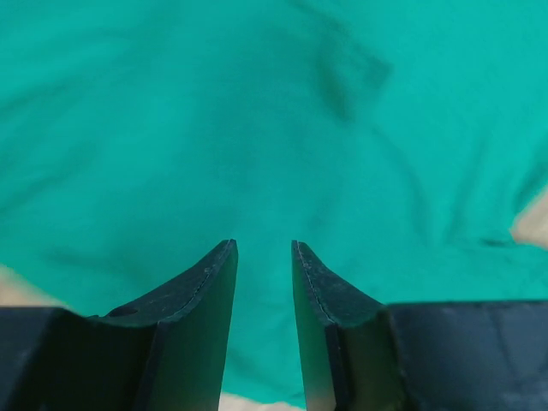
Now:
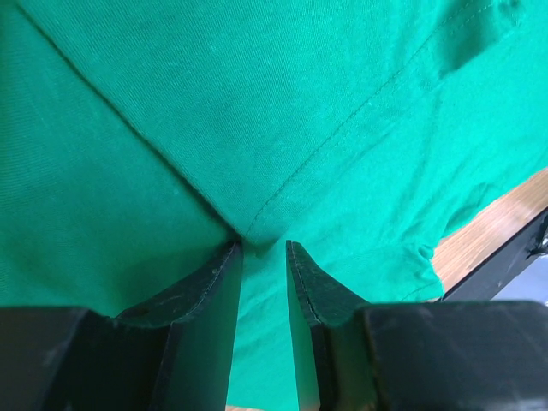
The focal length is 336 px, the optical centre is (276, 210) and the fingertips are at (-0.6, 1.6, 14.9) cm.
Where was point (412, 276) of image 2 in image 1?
[502, 262]
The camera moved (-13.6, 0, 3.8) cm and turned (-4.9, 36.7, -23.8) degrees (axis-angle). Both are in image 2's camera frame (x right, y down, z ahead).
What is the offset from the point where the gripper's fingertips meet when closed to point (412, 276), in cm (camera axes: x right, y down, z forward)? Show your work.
Same point in image 1: (502, 262)
Lens distortion: small
Without the rotation = (502, 262) rotated by (4.9, -36.7, 23.8) degrees = (237, 259)
Shift in x = 237 - 412 = -175 px
Pixels from centre = 237 - 276 = -39 px
Depth = (focal length × move right - pixels from centre × move ahead) / shift = (336 × (-13.6) - (-39) × 3.8) / (-175) = (-4569.6 - (-148.2)) / (-175) = -4421.4 / (-175) = 25.3 cm
Right of the camera = (x - centre x) × depth / focal length = (412 - 276) × 25.3 / 336 = 10.2 cm
Down from the camera = (y - centre y) × depth / focal length = (276 - 210) × 25.3 / 336 = 5.0 cm
Offset = (right, down, depth) - fingertips = (10.2, 5.0, 25.3) - (-0.6, 1.6, 14.9) = (10.8, 3.4, 10.4) cm
Would closing now pinch that exact spot? no
